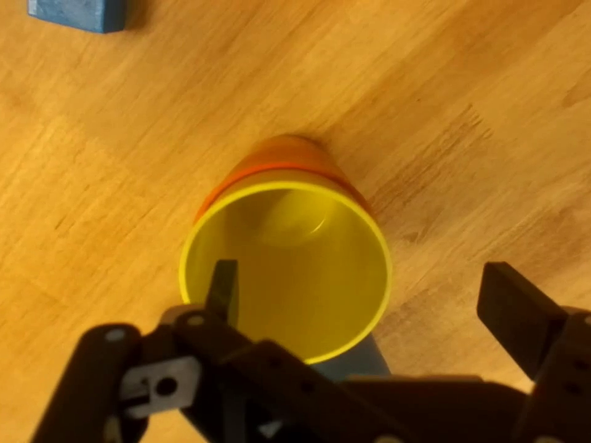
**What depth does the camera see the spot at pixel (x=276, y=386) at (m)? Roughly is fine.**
0.08 m.

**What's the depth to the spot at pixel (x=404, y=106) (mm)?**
242 mm.

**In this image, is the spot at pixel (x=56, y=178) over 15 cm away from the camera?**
Yes.

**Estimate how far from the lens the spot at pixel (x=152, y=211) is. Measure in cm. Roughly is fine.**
27 cm.

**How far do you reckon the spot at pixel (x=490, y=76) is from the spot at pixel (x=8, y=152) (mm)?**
266 mm.

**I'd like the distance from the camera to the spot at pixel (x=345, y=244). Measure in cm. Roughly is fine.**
23 cm.

